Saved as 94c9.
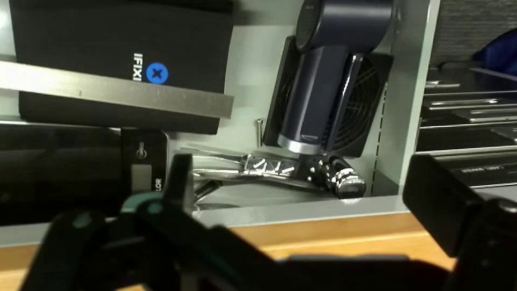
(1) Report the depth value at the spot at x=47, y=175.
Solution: Around 16.6 in.
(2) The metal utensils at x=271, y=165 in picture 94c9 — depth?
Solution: About 19.3 in from the camera.
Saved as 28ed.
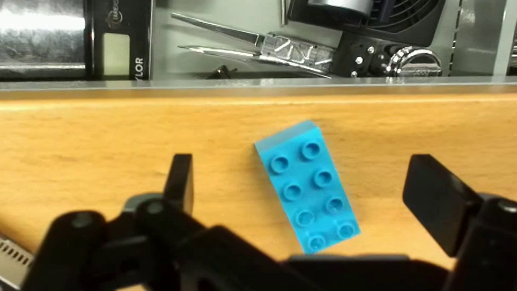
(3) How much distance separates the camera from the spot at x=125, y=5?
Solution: The spot at x=125, y=5 sits about 12.4 in away.
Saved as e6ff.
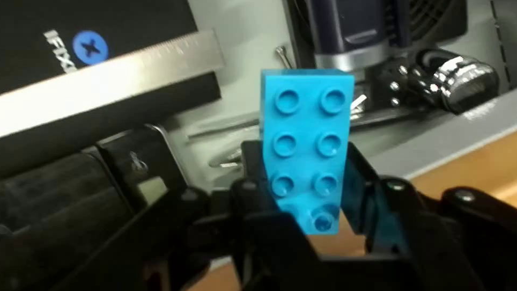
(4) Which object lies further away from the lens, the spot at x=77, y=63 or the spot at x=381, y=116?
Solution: The spot at x=381, y=116 is farther.
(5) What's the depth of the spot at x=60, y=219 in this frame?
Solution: Somewhere near 12.7 in.
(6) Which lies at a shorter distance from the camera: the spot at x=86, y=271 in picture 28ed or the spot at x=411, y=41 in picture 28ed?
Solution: It looks like the spot at x=86, y=271 in picture 28ed is nearer.
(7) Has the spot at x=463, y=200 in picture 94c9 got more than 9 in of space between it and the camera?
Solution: no
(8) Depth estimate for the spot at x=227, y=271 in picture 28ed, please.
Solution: I'd say 3.2 in.
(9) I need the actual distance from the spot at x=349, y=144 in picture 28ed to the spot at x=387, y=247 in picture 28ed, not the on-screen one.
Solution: roughly 3.2 in
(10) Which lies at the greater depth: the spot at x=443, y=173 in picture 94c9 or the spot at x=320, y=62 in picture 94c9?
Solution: Probably the spot at x=320, y=62 in picture 94c9.
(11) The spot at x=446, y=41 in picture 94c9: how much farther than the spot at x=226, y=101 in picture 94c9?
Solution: Close to 39.7 in.
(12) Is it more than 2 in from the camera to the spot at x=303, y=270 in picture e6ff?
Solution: yes
